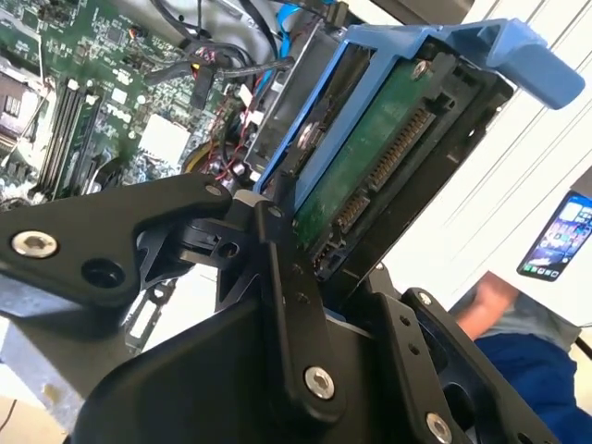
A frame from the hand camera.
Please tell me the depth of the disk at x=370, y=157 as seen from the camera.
It's roughly 10.7 cm from the lens.
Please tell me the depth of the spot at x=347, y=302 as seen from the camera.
It's roughly 12.2 cm from the lens.
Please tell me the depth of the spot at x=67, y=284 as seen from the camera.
It's roughly 6.3 cm from the lens.
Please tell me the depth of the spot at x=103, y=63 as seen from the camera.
It's roughly 37.6 cm from the lens.
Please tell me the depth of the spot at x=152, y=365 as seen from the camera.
It's roughly 6.3 cm from the lens.
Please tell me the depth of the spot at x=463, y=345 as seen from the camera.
It's roughly 10.8 cm from the lens.
